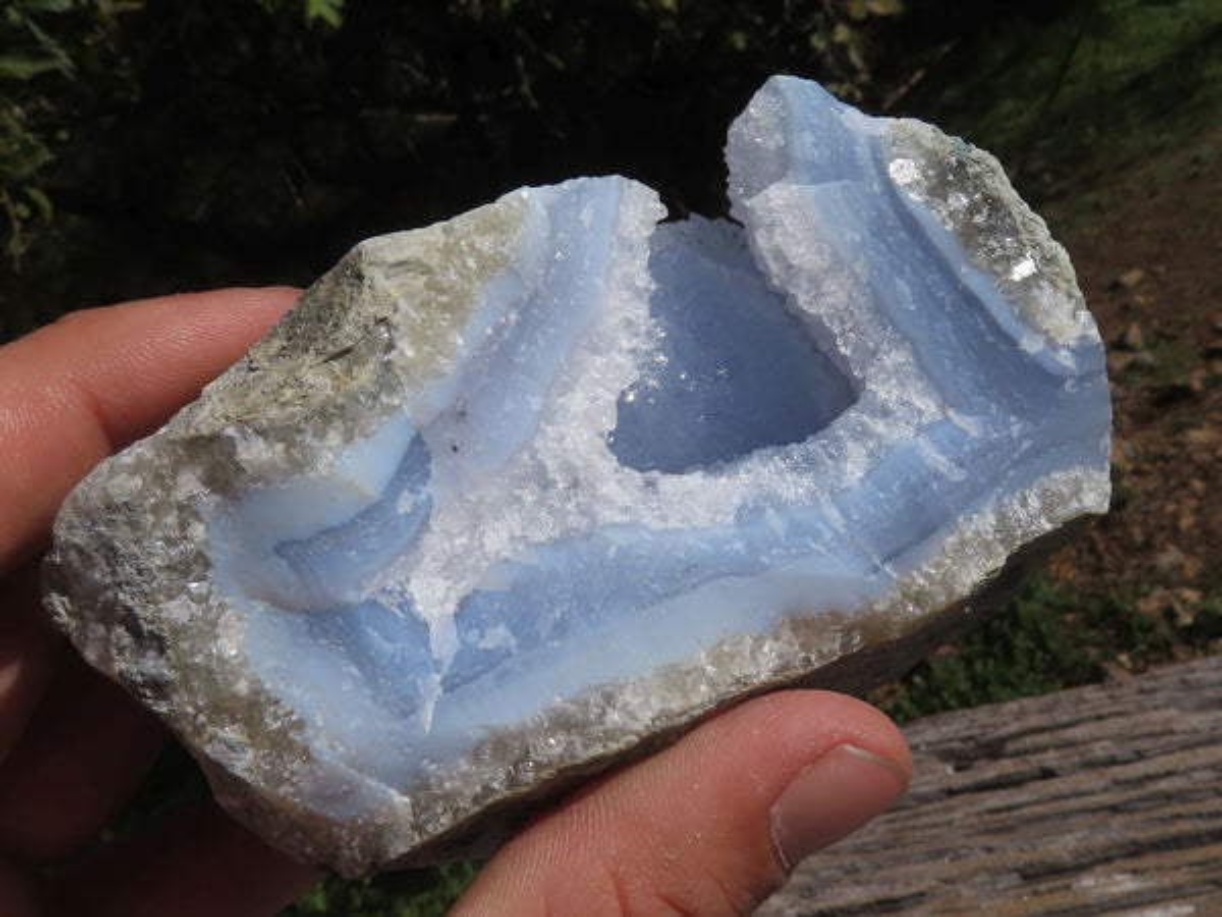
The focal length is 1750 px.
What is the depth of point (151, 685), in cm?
15.9
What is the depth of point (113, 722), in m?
0.224
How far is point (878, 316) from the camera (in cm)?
17.0
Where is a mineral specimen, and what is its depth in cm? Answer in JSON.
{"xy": [593, 477], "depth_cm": 16.5}
